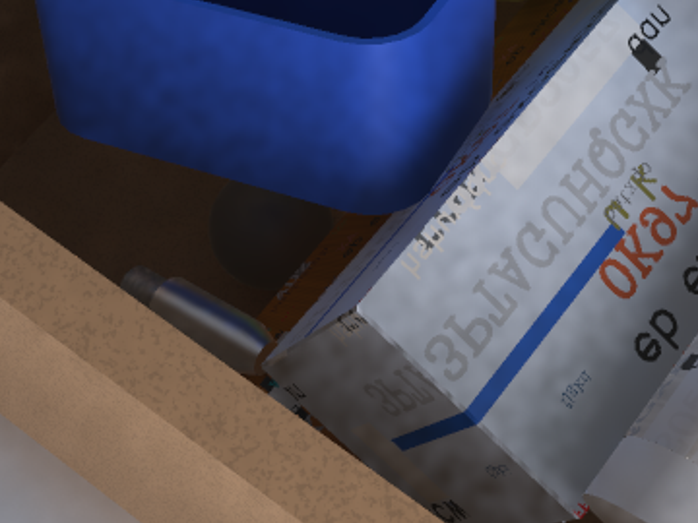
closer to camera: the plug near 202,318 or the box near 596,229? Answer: The box
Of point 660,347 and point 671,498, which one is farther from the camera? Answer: Point 660,347
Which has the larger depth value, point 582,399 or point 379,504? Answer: Point 582,399
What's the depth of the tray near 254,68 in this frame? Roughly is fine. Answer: Roughly 355 mm
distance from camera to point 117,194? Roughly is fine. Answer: Roughly 531 mm
